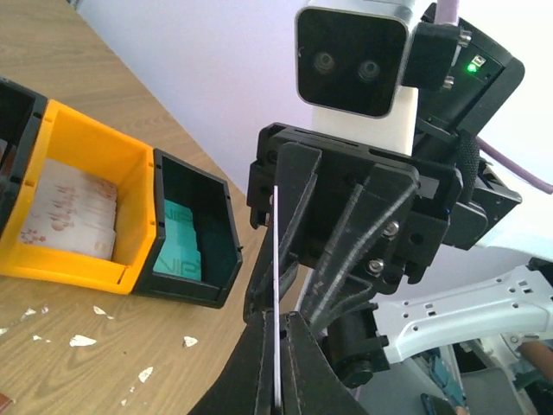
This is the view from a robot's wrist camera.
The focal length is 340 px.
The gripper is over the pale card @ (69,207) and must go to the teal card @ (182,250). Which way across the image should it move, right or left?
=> Right
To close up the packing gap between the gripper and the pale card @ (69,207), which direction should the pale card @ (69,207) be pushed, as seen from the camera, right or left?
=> Right
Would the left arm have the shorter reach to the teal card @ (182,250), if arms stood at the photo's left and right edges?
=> Yes
